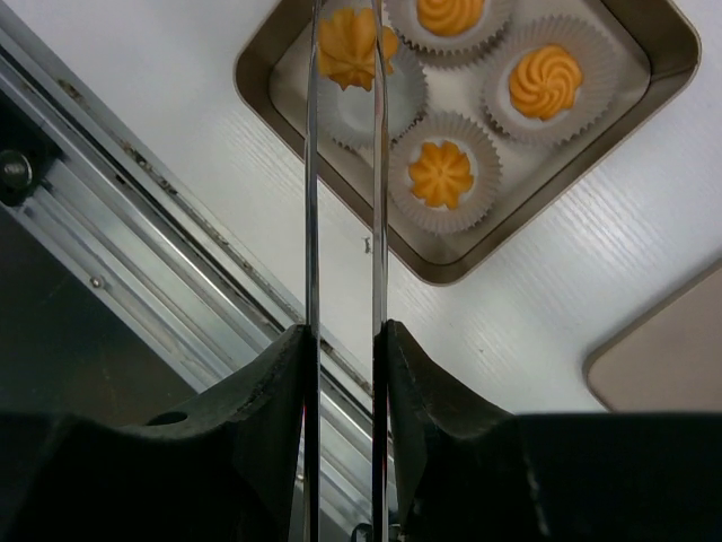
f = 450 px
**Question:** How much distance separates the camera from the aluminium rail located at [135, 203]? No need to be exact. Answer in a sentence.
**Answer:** Looking through the camera, the aluminium rail located at [135, 203] is about 35 cm away.

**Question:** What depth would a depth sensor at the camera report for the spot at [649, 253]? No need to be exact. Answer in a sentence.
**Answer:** The spot at [649, 253] appears at a camera distance of 29 cm.

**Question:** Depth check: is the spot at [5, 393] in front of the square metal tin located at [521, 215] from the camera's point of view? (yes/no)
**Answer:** No.

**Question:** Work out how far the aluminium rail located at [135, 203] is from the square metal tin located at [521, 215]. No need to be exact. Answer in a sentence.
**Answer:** A straight line from the aluminium rail located at [135, 203] to the square metal tin located at [521, 215] would be 29 cm long.

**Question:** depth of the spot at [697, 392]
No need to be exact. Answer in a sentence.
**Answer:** From where the picture was taken, the spot at [697, 392] is about 31 cm away.

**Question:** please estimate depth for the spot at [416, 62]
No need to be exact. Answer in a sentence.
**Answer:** The distance from the camera to the spot at [416, 62] is 26 cm.

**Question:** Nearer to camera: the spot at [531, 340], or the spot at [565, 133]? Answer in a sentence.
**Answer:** From the camera's viewpoint, the closer of the spot at [531, 340] and the spot at [565, 133] is the spot at [565, 133].

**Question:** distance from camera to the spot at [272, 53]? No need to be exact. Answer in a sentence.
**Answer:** The spot at [272, 53] lies at roughly 28 cm from the camera.

